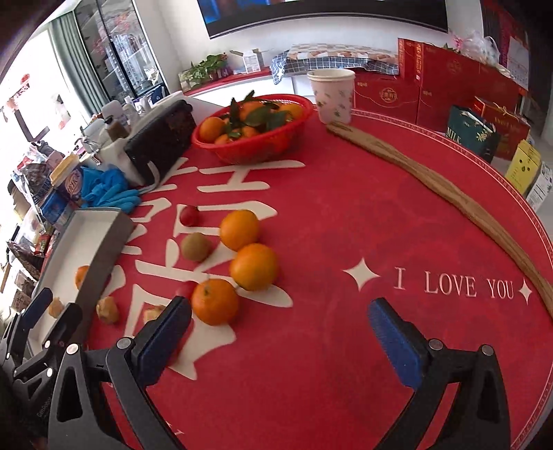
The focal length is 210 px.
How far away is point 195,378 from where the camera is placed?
127 millimetres

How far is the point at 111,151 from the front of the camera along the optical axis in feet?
0.771

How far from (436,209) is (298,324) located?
0.171m

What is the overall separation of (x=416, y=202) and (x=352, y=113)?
21.9 centimetres

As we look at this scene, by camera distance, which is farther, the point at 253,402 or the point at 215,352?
the point at 215,352

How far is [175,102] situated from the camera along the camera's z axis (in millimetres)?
299

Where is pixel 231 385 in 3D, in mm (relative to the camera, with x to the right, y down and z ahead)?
(-33, 105, 121)

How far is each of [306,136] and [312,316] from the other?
243mm

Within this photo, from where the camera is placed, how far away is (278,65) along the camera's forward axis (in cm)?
108.8

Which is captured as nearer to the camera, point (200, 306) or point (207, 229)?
point (200, 306)

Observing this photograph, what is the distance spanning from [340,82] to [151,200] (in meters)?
0.316

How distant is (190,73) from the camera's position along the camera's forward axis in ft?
4.378

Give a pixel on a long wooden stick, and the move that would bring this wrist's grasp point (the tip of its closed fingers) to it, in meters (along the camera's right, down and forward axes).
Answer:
(449, 197), offset (0.175, -0.076, 0.036)

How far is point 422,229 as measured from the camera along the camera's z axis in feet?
0.527

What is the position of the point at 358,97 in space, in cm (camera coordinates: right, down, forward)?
(45.8, -79.2, 96.4)

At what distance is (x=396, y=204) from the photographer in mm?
182

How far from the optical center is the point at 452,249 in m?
0.142

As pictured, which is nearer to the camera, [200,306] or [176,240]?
[200,306]
